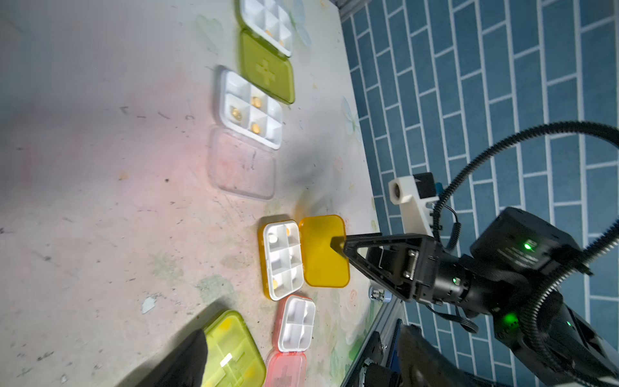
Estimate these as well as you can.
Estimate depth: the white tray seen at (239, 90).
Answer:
0.272 m
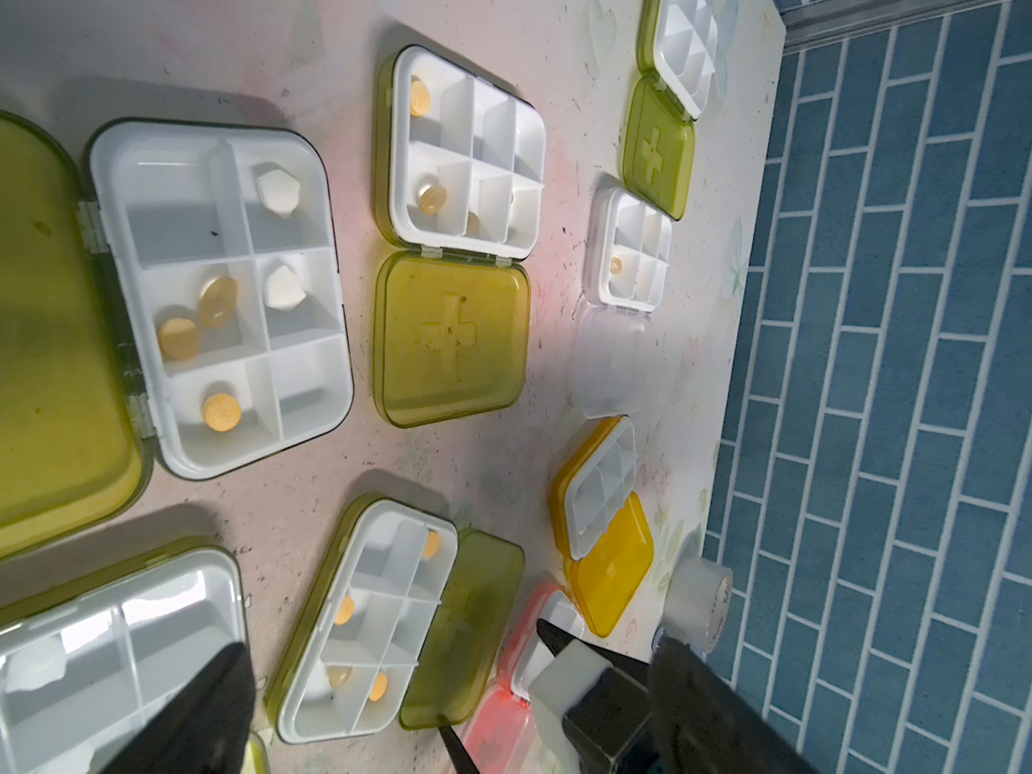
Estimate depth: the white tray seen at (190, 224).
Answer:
0.136 m
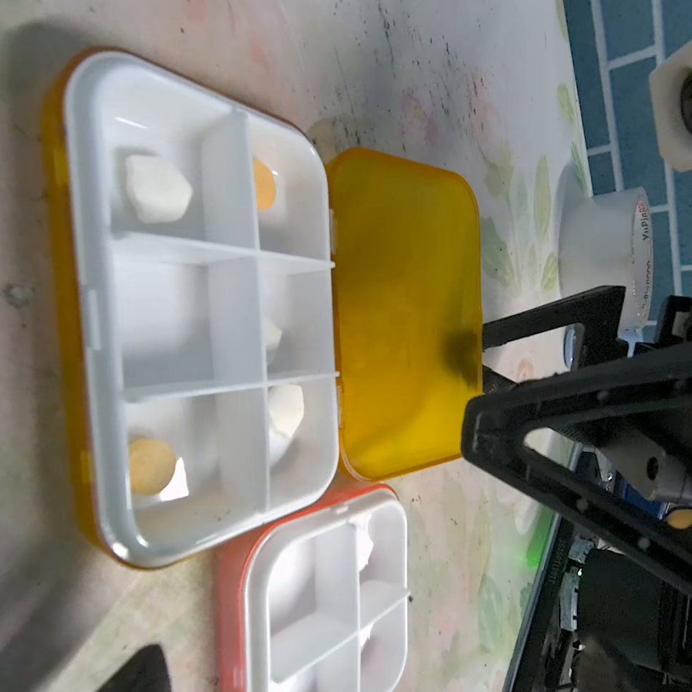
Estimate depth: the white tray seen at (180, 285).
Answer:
0.105 m
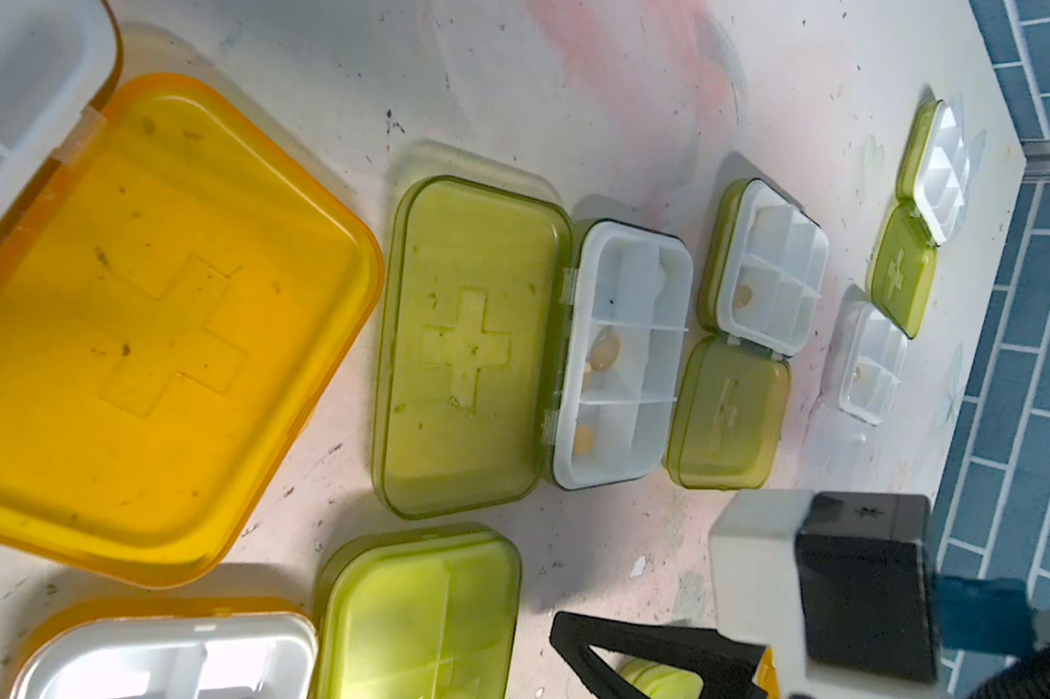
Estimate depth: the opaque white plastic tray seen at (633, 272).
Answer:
0.229 m
